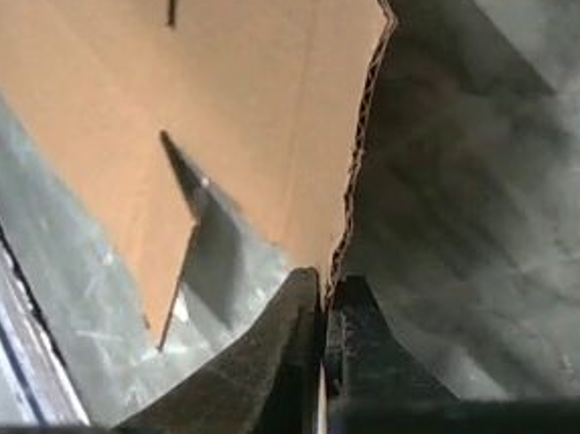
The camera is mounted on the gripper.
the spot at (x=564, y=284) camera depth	4.9 inches.
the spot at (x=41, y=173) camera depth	12.7 inches.
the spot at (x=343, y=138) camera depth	5.8 inches.
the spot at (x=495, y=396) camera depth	5.8 inches.
